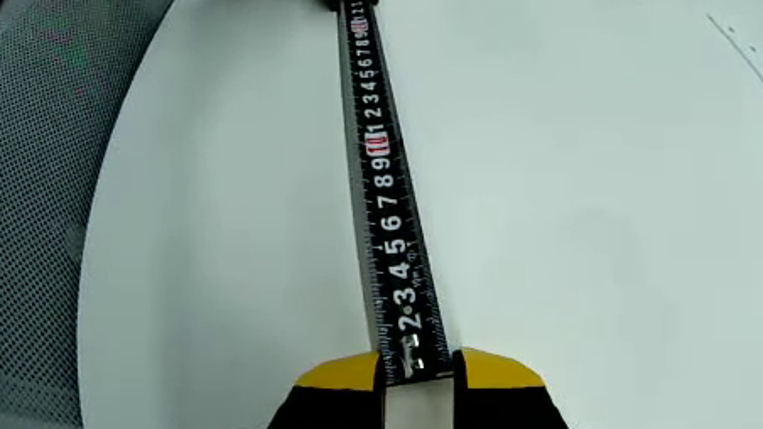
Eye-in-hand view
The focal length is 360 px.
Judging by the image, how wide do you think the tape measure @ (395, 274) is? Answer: Probably around 26 millimeters.
